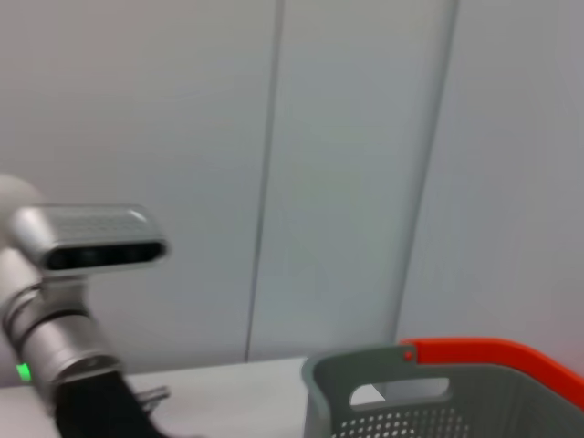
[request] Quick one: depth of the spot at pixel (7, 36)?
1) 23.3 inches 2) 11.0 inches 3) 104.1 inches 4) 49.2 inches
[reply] 1)
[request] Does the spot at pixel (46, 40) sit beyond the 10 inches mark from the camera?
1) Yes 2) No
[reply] 1)
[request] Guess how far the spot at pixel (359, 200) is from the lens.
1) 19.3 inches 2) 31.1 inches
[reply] 2)
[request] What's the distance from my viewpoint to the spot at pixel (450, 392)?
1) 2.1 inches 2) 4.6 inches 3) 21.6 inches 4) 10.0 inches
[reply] 3)
